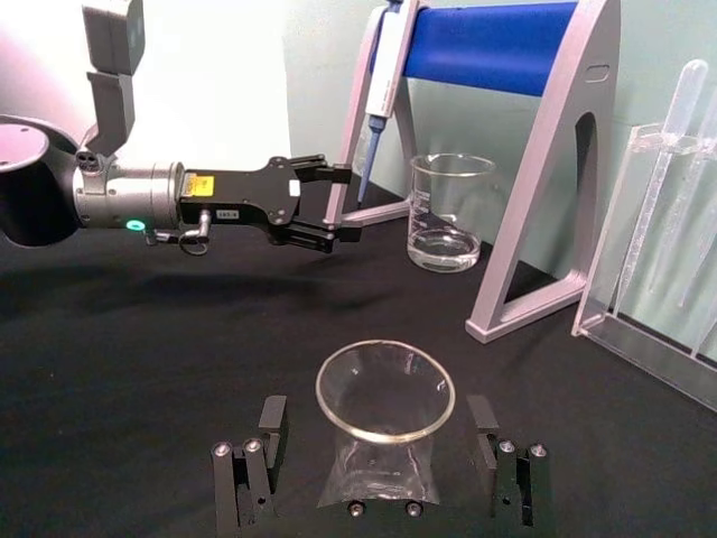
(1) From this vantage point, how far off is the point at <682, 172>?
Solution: Close to 328mm.
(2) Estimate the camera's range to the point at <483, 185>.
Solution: Depth: 468mm.
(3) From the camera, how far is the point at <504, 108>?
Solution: Approximately 509mm.
